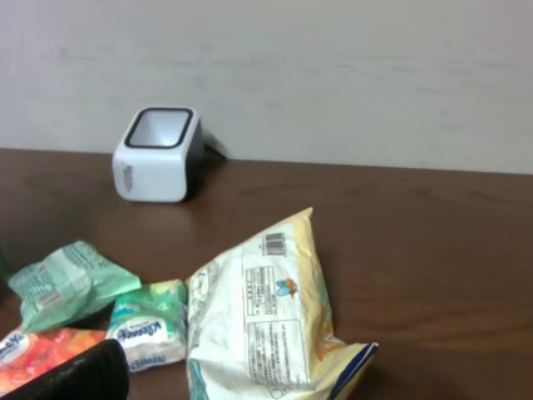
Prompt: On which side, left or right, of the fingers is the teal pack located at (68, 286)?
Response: Hmm, left.

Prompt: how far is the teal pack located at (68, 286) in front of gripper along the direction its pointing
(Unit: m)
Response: About 0.181 meters along the axis.

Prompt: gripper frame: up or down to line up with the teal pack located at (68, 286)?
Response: In the gripper's own frame, the vertical direction toward the teal pack located at (68, 286) is down.

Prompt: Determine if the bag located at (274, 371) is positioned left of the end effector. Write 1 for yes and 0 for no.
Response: 1

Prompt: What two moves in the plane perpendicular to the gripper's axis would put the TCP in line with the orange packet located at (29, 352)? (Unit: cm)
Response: Move the gripper 19.6 centimeters left and 11.7 centimeters down.

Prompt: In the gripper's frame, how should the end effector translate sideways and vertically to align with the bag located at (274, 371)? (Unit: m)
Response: To line the gripper up with the bag located at (274, 371) in its own frame, it should move 0.030 meters left and 0.103 meters down.

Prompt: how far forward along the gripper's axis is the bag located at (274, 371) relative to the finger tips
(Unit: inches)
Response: Something like 4.1 inches.

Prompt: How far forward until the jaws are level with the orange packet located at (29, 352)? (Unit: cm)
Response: Roughly 13.3 centimeters ahead of the tips.

